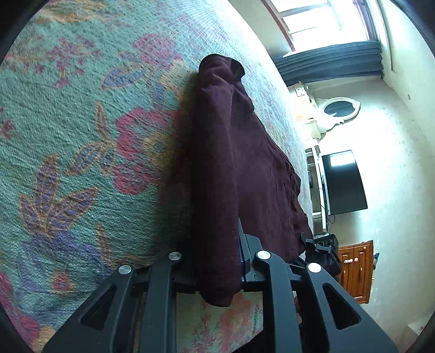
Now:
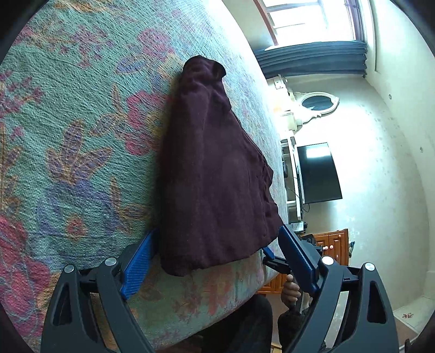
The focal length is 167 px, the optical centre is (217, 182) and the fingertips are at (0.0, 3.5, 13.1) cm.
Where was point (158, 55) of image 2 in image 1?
[160, 63]
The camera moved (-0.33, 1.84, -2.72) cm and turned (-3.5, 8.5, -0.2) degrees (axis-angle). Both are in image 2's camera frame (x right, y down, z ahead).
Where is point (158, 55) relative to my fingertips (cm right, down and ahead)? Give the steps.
In image 1: (160, 63)
Lens distortion: too large to triangulate
Estimated depth: about 11.7 cm
Right of the camera: about -5.7 cm
Down from the camera: about -12.1 cm
From the fingertips = (right, down, depth) - fingertips = (-5.7, -12.1, 11.7) - (0.0, 3.5, 13.1) = (-5.7, -15.6, -1.4) cm
Would the fingertips close on that exact spot? no
